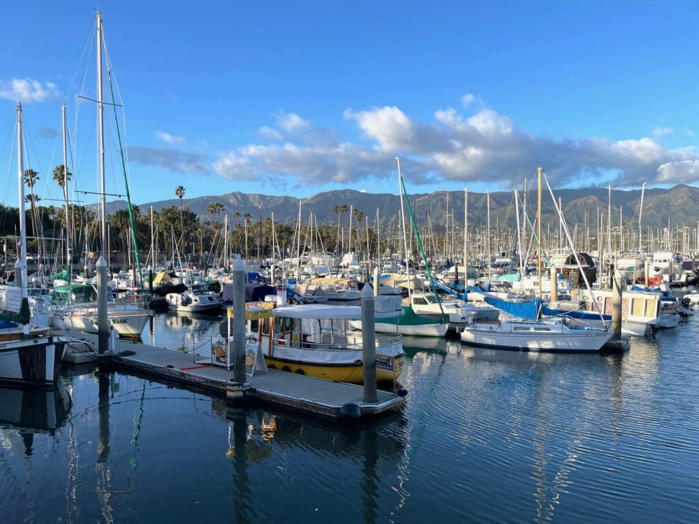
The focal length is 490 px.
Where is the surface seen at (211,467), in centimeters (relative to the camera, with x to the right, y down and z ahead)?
(-354, 527, 1262)

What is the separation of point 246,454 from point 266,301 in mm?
10402

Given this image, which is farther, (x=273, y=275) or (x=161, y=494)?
(x=273, y=275)

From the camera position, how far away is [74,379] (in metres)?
21.7

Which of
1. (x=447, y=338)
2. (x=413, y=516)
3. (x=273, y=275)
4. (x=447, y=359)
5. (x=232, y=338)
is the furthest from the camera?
(x=273, y=275)

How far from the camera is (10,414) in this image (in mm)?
17000

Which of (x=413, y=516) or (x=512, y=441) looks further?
(x=512, y=441)

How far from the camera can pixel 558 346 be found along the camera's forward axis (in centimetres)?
2709

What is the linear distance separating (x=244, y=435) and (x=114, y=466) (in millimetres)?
3619

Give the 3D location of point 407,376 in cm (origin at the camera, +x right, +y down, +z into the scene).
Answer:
(264, 524, 2259)

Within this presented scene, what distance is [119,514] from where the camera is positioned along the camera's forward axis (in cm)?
1038

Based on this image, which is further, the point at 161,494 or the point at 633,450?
the point at 633,450

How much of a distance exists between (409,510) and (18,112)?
26.7 meters

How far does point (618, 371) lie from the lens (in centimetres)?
2312

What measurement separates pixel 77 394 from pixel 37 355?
2.17 m

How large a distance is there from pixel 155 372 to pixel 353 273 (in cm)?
5146

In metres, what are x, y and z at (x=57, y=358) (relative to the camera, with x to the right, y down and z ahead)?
(-11.81, 3.91, 19.95)

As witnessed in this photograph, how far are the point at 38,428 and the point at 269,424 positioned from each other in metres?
7.31

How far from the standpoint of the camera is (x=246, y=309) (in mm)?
19859

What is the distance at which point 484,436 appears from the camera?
14.7 m

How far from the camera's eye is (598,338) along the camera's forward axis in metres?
26.8

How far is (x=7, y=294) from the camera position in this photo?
21969 millimetres

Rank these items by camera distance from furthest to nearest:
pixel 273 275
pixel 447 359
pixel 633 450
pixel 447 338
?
1. pixel 273 275
2. pixel 447 338
3. pixel 447 359
4. pixel 633 450
